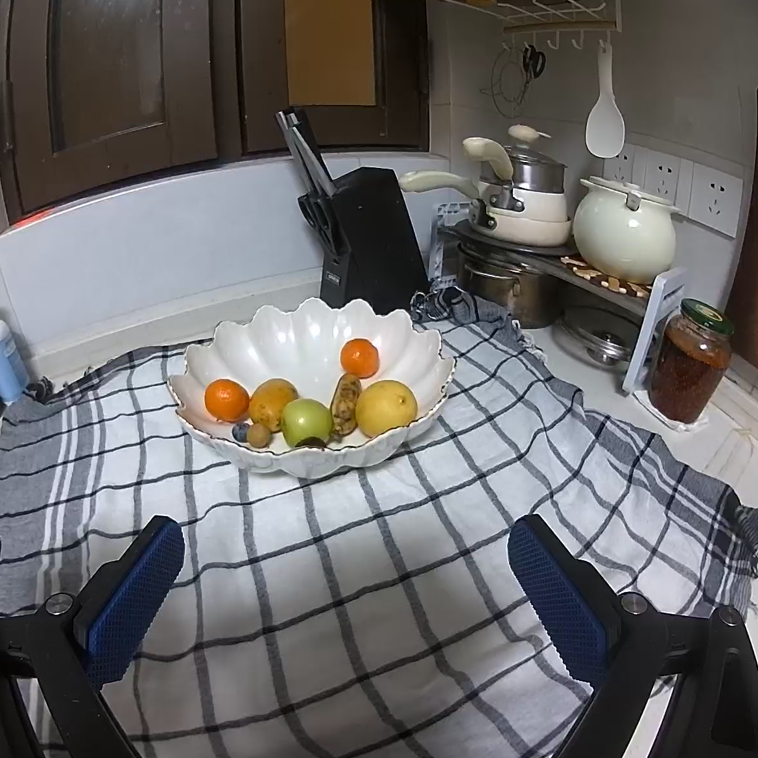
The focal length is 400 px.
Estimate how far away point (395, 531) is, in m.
0.309
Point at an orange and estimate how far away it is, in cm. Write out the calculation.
Position in the image: (226, 399)
Opposite edges: (221, 420), (231, 380)
Apparent size = sqrt((231 - 221)**2 + (420 - 380)**2) = 41 px
True size ~ 4.1 cm
Distance = focal length * true size / apparent size = 400 * 4.1 / 41 = 40.0 cm
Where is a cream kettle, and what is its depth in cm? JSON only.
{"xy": [622, 226], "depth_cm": 38.6}
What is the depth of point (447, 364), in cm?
38.5
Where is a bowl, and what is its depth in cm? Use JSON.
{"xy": [298, 346], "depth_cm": 50.4}
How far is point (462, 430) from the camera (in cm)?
40.4
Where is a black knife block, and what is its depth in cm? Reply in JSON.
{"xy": [373, 264], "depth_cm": 55.5}
